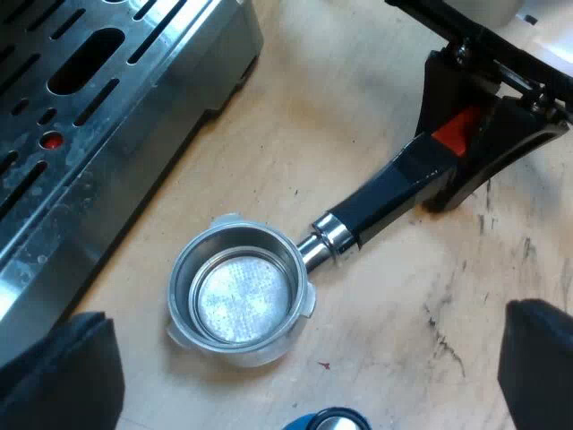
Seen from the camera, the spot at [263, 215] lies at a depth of 0.31m.
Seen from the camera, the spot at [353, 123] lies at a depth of 0.35m.
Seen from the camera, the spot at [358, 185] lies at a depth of 0.32m.
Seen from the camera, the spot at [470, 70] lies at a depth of 0.26m.
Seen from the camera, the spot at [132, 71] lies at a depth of 0.28m.
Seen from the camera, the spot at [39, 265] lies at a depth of 0.23m.
